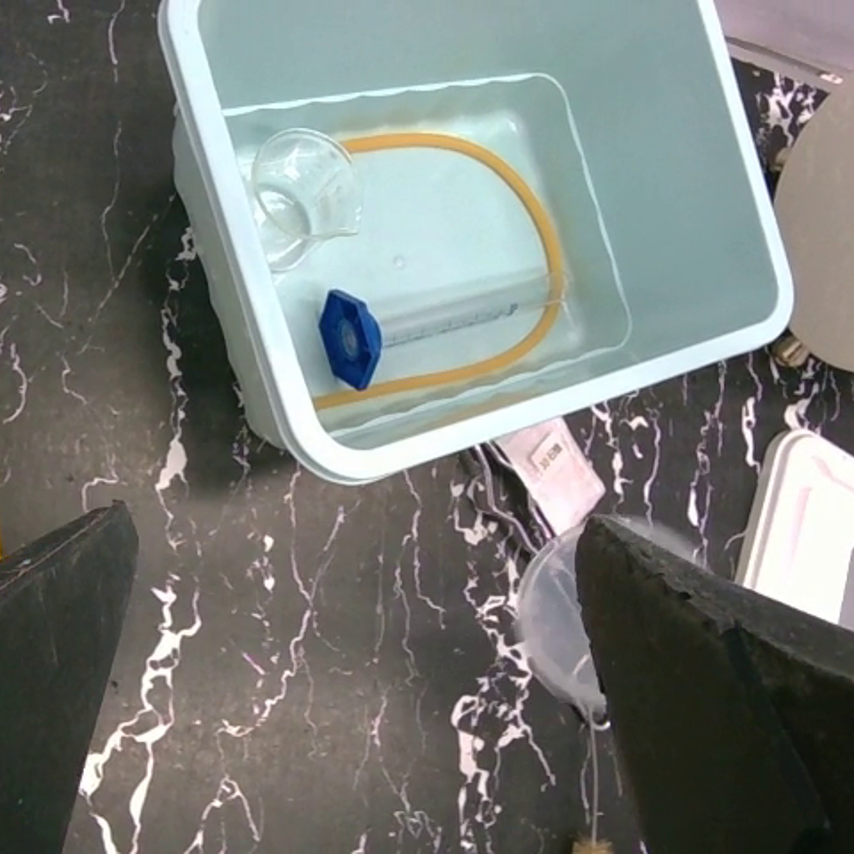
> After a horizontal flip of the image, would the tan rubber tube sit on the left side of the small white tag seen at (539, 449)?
no
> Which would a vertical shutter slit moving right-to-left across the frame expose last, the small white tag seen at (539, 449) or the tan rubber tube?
the tan rubber tube
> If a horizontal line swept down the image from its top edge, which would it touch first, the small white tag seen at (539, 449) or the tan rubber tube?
the tan rubber tube
